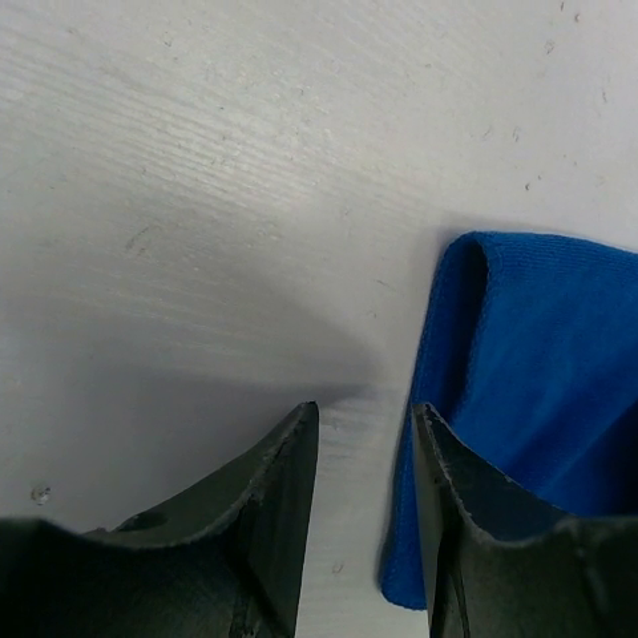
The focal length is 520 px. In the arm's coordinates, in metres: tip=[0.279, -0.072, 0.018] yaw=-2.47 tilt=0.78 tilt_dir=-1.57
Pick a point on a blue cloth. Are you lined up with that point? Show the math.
Blue cloth: at (632, 384)
Spot straight below the gripper: (347, 395)
Gap right in the image ≈ 0.139 m
Gap up in the image ≈ -0.023 m, ignoring height (the point only appears above the landing spot because of the viewpoint)
Image right, in the arm's axes = (cos(yaw), sin(yaw)) = (cos(-2.47), sin(-2.47)) = (-0.783, -0.622)
Image up, in the arm's axes = (-sin(yaw), cos(yaw)) = (0.622, -0.783)
Move = gap right × image right + gap up × image up = 0.139 × (-0.783, -0.622) + (-0.023) × (0.622, -0.783) = (-0.123, -0.068) m
Target = tip + move = (0.279, -0.072) + (-0.123, -0.068) = (0.156, -0.140) m
Distance to move = √((-0.123)² + (-0.068)²) = 0.141 m
Lined up (within 0.02 m)? 0.141 ≥ 0.02, so no
